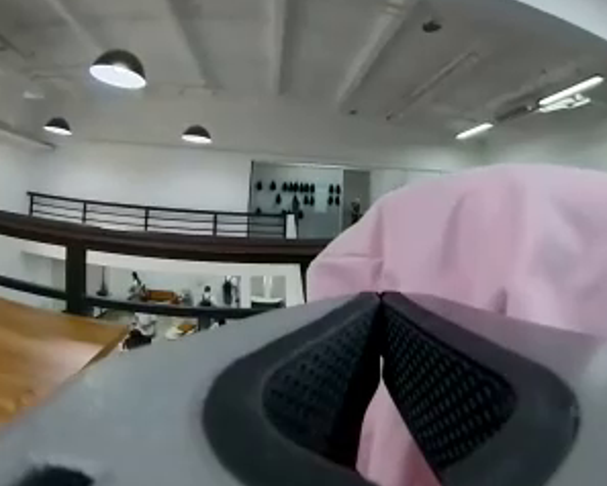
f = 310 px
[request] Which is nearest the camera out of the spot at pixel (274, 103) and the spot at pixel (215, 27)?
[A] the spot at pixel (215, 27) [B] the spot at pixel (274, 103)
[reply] A
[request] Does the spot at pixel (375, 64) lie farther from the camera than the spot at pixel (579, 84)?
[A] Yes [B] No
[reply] A
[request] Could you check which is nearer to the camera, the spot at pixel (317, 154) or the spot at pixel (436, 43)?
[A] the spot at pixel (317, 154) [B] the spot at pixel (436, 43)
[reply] B
